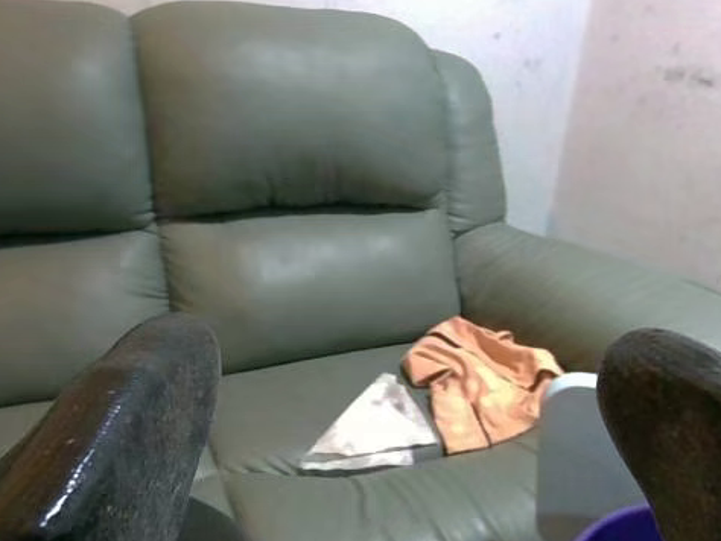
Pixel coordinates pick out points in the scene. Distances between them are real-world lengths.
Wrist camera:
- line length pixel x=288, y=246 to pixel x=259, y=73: 11 inches
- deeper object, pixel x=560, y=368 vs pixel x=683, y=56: pixel x=683, y=56
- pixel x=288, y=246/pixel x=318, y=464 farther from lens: pixel x=288, y=246
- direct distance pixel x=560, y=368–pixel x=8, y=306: 32 inches
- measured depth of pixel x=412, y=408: 34 inches
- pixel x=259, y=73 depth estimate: 38 inches
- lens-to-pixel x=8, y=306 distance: 34 inches
